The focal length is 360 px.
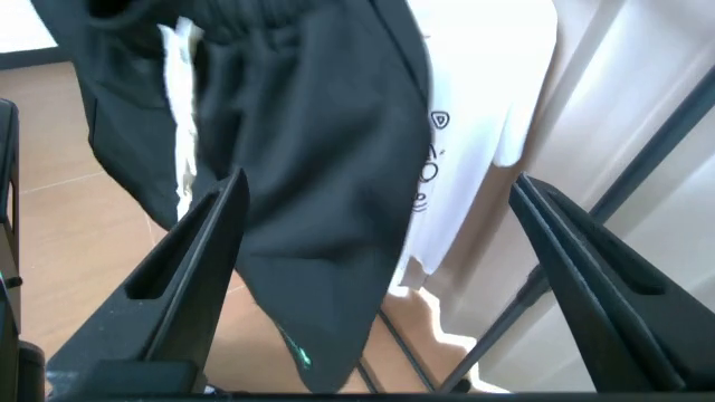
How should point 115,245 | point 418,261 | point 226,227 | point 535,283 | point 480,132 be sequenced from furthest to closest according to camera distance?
point 115,245 > point 418,261 > point 480,132 > point 535,283 > point 226,227

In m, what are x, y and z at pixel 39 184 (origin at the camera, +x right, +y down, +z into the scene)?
(-1.321, -0.059, 1.486)

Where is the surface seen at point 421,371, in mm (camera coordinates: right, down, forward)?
(220, 563, 1166)

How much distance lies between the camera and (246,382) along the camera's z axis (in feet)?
3.569

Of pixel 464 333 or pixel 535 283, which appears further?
pixel 464 333

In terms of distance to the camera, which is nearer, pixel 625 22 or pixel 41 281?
pixel 625 22

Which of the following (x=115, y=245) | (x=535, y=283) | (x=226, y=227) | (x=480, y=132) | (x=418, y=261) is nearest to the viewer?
(x=226, y=227)

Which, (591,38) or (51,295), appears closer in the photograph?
(591,38)

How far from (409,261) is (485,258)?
205mm

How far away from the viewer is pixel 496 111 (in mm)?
643

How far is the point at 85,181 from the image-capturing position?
1.532m

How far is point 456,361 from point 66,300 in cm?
132.8

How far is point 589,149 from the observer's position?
639mm

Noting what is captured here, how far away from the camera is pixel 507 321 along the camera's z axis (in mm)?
573

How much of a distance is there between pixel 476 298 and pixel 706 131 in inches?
27.21

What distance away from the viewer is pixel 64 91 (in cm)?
191.5

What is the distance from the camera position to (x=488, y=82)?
0.606 m

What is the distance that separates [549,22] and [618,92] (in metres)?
0.157

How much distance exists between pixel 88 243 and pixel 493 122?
146.2 cm

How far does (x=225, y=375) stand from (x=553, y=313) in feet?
3.087

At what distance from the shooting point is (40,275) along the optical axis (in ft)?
4.031

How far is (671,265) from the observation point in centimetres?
60.4

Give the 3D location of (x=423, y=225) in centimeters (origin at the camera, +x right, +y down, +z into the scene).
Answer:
(16.1, 6.0, 83.4)
